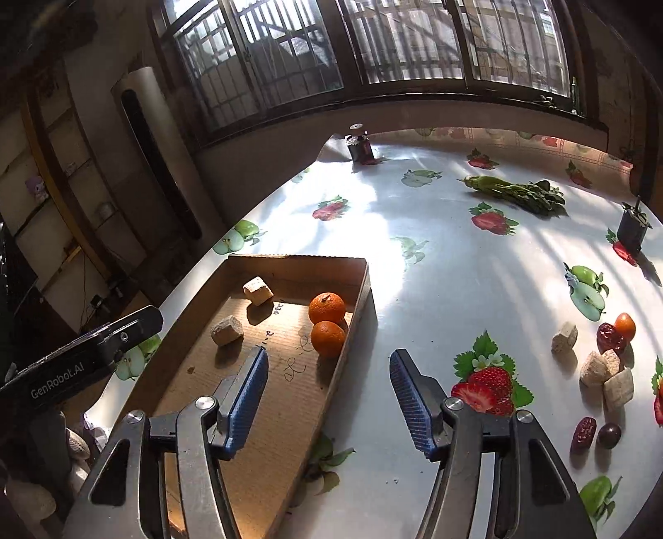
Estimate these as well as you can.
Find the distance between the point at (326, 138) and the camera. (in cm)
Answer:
122.1cm.
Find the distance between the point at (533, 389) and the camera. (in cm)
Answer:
14.6cm.
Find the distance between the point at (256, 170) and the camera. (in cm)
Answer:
155.8cm.
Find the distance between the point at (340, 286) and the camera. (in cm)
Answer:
28.3cm.
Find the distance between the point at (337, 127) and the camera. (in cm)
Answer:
114.3cm.
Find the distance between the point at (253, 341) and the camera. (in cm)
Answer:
25.9cm.
